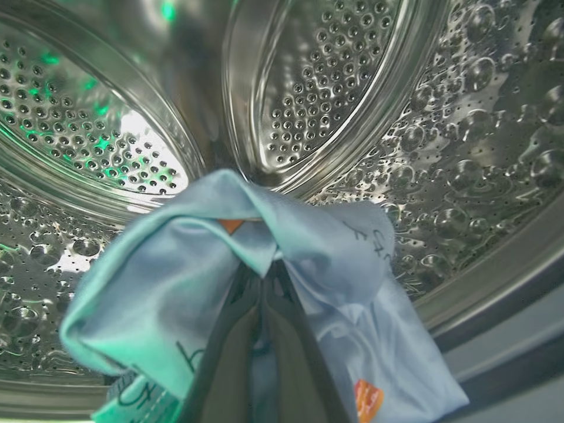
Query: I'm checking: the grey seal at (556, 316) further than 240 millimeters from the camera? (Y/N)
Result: N
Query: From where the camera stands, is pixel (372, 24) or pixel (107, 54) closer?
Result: Pixel (107, 54) is closest.
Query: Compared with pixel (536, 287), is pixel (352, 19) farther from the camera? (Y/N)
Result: Y
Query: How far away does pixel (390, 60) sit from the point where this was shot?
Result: Roughly 333 millimeters.
